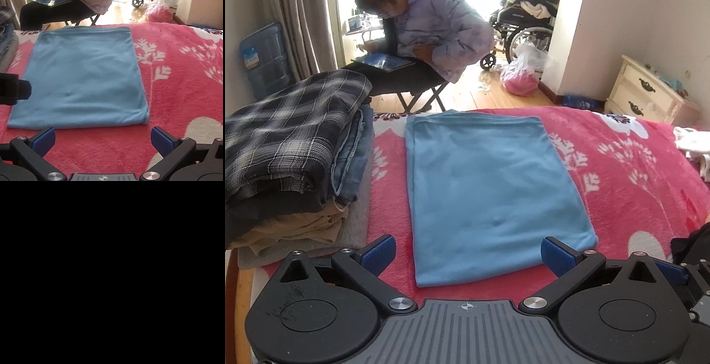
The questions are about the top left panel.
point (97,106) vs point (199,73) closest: Point (97,106)
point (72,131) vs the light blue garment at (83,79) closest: Point (72,131)
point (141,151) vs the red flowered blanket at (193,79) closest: Point (141,151)
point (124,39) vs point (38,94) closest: Point (38,94)
